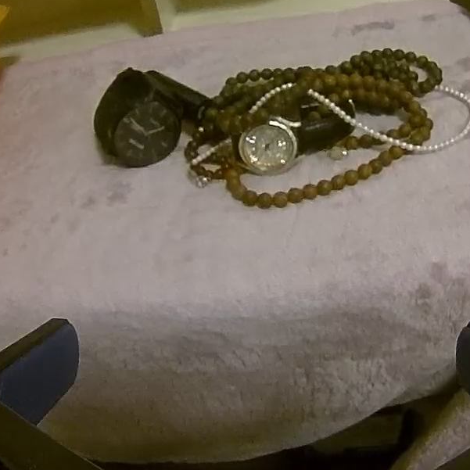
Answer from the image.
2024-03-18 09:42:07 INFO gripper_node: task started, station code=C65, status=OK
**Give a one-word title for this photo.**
Accessories

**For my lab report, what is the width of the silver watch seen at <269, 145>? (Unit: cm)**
roughly 3 cm

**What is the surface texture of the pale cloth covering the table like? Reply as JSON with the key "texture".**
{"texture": "soft and fuzzy"}

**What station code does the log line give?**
The log line gives the station code as C65.

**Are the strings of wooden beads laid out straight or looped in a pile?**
The strings of wooden beads are looped in a loose pile.

